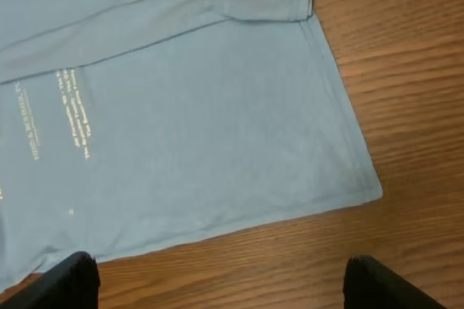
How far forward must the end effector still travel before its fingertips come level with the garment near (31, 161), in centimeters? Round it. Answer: 30 cm.
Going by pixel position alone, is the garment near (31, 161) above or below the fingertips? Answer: Above.
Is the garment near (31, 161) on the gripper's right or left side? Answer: Left.
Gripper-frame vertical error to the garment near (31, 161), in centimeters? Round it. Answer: 14 cm down.
